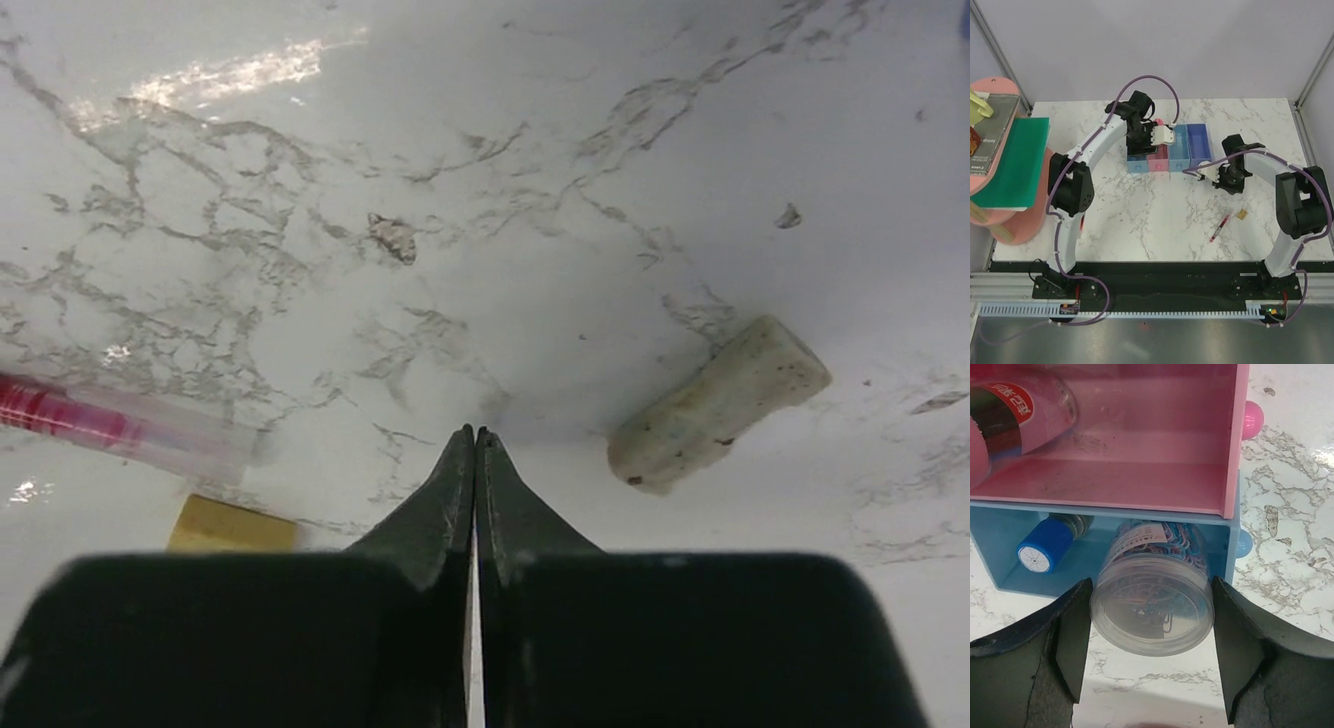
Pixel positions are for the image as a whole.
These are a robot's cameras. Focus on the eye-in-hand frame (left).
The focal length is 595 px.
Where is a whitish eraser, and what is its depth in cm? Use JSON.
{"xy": [720, 402], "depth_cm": 14.0}
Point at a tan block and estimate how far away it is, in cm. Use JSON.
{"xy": [227, 525], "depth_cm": 16.6}
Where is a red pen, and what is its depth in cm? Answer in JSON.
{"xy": [106, 422], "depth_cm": 14.1}
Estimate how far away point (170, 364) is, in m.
0.14
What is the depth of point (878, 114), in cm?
11.0
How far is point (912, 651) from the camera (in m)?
0.25
